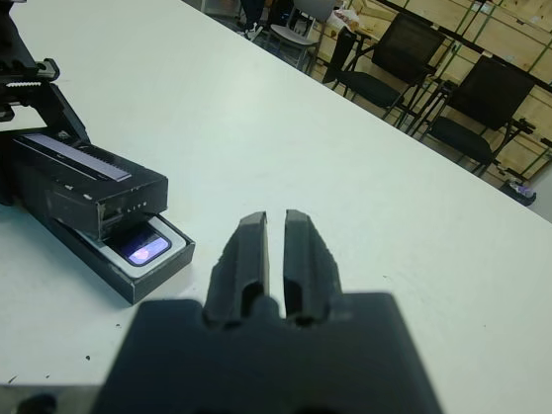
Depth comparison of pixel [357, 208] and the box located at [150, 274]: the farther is pixel [357, 208].
